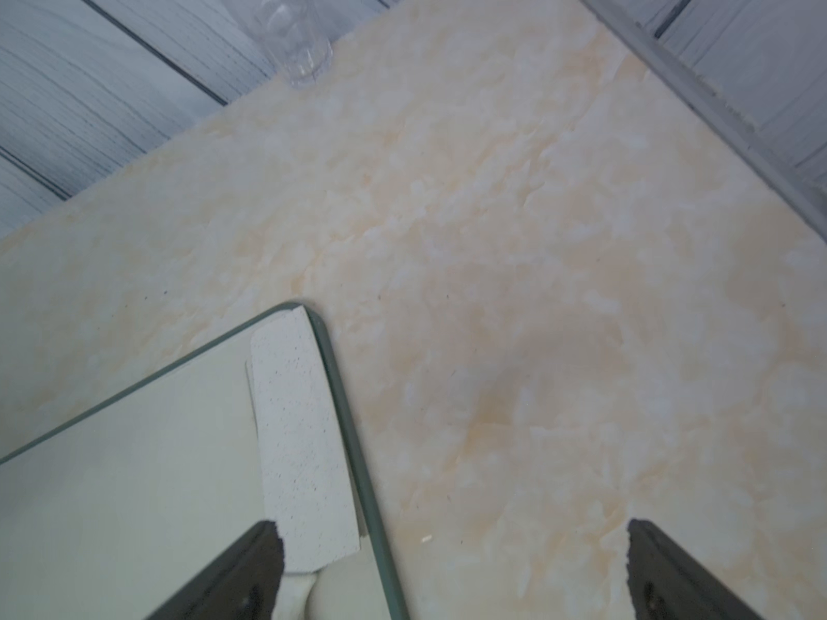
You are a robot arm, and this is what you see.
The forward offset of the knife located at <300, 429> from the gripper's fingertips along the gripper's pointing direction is 5.2 in.
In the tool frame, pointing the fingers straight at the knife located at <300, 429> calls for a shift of 4.6 in left and 3.7 in down.
